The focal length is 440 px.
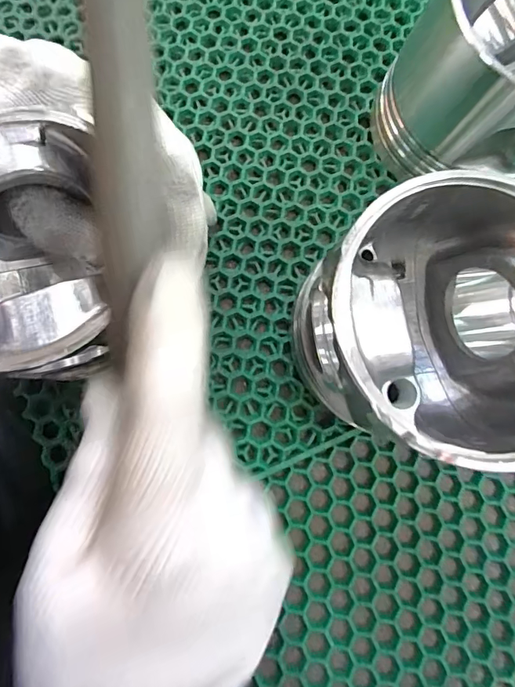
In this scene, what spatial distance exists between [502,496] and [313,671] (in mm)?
118

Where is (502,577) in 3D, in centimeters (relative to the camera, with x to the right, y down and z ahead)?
(11.2, 10.4, 23.2)

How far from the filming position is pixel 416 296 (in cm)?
20.3

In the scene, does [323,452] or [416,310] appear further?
[323,452]

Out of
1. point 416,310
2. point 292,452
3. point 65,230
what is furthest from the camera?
point 292,452

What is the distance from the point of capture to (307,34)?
241 millimetres

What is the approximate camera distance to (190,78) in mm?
233

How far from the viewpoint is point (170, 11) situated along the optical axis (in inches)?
9.24

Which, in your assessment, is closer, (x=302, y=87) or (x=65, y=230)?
(x=65, y=230)

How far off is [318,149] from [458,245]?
0.325ft

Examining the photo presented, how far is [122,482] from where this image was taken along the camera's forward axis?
12.2 cm

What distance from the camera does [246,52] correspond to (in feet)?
0.776

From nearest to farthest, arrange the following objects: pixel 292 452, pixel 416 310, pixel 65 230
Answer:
pixel 65 230 → pixel 416 310 → pixel 292 452

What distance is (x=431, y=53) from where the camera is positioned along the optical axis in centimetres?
19.1

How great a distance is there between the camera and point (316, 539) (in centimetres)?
22.6

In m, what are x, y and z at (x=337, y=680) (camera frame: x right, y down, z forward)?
(0.034, 0.144, 0.222)

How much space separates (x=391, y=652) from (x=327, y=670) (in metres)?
0.030

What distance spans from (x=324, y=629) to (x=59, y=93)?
0.252m

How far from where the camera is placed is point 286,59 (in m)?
0.239

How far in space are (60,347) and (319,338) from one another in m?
0.095

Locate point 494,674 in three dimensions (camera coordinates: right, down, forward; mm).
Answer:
(103, 142, 229)

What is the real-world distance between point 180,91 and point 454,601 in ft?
0.964

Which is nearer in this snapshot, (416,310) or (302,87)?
(416,310)
